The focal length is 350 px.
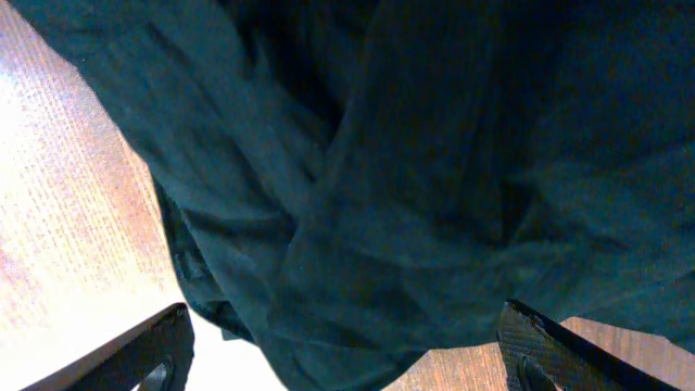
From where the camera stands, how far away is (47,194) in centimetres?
17.1

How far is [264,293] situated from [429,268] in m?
0.081

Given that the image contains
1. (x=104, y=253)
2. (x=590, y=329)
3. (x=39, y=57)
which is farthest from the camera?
(x=590, y=329)

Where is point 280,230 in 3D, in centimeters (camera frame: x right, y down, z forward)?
(-3.3, 1.6, 17.0)

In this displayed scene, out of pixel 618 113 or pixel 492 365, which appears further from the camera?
pixel 492 365

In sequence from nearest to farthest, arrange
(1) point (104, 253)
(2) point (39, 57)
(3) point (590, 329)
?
(2) point (39, 57)
(1) point (104, 253)
(3) point (590, 329)

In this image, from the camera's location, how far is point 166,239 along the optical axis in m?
0.180

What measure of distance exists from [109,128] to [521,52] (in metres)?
0.196

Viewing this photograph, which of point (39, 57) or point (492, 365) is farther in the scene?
point (492, 365)

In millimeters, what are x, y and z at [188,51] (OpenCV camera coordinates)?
(-72, -65, 156)

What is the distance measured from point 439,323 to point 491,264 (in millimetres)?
39

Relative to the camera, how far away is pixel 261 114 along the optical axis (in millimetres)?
160

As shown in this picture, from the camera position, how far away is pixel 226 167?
0.540ft

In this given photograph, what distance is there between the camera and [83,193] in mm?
172

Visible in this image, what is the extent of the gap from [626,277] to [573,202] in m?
0.049

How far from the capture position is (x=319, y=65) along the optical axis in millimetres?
162

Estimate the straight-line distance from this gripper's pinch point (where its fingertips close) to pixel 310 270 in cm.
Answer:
6.9

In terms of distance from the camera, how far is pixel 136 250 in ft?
0.592

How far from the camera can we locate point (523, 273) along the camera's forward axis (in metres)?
0.178

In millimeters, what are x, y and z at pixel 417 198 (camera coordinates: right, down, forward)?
(32, 1, 165)

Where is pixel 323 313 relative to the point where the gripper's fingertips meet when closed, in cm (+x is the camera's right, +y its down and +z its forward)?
(-1.1, 2.0, 6.8)

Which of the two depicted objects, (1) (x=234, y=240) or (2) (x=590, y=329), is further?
(2) (x=590, y=329)

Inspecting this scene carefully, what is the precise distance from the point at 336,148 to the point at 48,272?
162 millimetres

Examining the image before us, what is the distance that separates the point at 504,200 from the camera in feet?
0.572

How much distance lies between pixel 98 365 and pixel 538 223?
0.181 metres

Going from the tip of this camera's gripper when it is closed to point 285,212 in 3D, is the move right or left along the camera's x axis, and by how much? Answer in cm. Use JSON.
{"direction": "left", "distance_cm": 3.0}

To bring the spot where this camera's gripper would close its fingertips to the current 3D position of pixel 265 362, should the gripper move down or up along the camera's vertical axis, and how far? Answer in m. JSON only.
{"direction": "down", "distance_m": 0.061}
